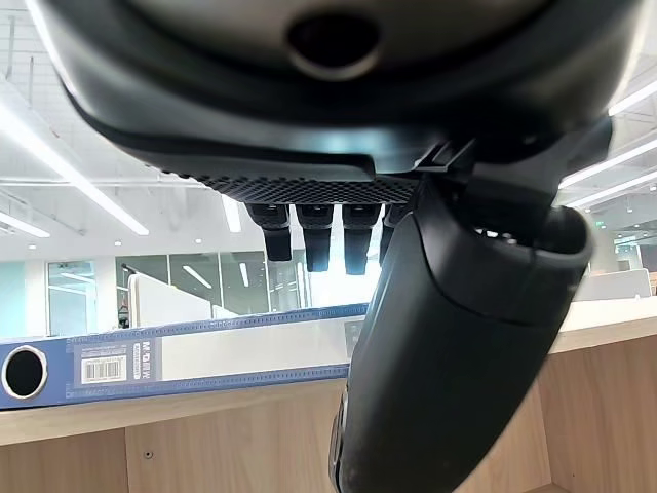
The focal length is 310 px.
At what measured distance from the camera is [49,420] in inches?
6.38

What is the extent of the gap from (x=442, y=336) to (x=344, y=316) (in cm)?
11.4

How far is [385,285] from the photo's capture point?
6.4 cm

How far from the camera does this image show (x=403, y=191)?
8.3 centimetres

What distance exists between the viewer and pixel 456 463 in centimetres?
6.4

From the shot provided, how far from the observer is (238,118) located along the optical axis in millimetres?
50

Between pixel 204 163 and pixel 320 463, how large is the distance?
20.09 inches

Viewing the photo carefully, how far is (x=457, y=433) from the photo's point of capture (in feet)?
0.199

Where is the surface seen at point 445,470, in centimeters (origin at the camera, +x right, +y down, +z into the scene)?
(2.1, 4.5, 6.6)

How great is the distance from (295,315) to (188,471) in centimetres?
40.4

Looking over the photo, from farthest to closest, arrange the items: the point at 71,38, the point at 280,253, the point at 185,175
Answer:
1. the point at 280,253
2. the point at 185,175
3. the point at 71,38

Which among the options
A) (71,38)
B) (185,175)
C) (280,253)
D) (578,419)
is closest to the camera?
(71,38)

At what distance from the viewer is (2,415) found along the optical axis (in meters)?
0.158

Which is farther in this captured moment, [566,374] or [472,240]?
[566,374]

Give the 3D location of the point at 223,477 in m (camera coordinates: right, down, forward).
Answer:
(-0.164, 0.300, 0.428)

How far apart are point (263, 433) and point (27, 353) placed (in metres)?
0.350

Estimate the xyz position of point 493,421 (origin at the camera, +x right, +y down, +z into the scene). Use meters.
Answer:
(0.028, 0.031, 0.059)

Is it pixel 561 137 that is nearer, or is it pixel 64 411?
pixel 561 137

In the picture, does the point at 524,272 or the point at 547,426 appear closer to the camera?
the point at 524,272

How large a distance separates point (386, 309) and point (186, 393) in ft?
0.503

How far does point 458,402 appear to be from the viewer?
58 mm

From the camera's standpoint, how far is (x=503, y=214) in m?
0.054

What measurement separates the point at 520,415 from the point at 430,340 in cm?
59.1
